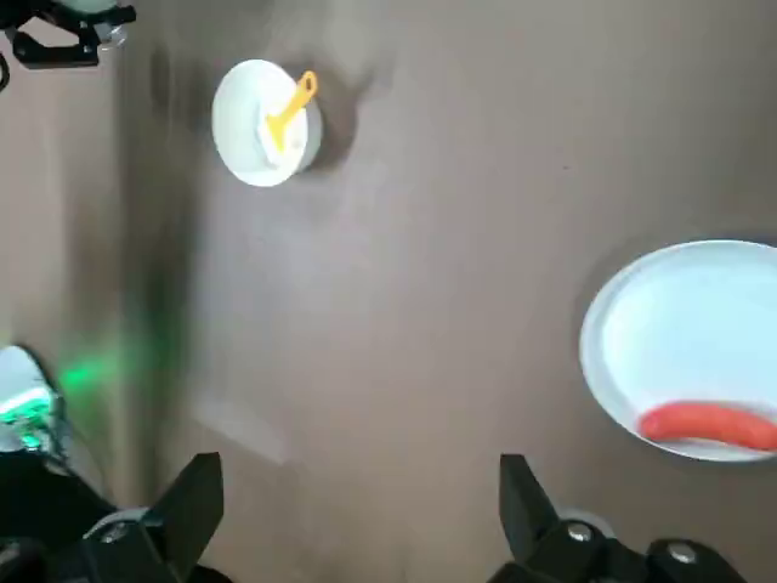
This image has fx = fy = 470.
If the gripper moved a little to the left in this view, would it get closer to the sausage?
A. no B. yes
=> A.
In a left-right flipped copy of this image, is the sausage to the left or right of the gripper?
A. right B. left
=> B.
